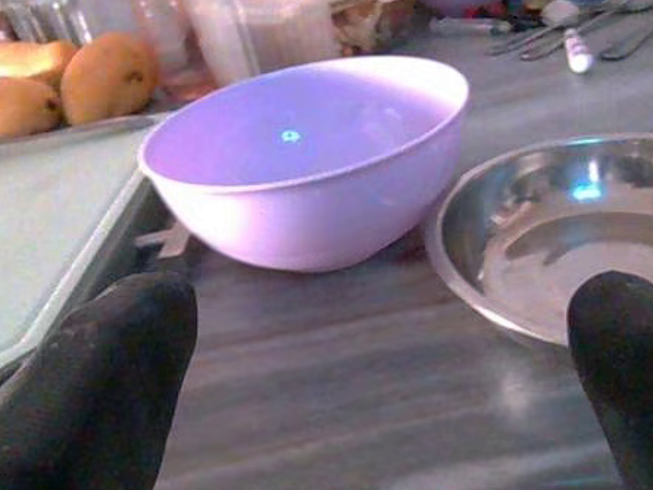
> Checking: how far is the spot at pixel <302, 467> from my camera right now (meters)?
0.182
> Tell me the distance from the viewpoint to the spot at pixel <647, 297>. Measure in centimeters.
8.3
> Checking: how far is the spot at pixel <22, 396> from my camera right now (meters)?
0.062
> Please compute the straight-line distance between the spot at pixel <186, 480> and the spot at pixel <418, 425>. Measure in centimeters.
7.6
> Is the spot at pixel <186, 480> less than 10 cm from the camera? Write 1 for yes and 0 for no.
0
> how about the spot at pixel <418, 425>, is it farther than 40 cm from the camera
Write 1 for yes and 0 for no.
0
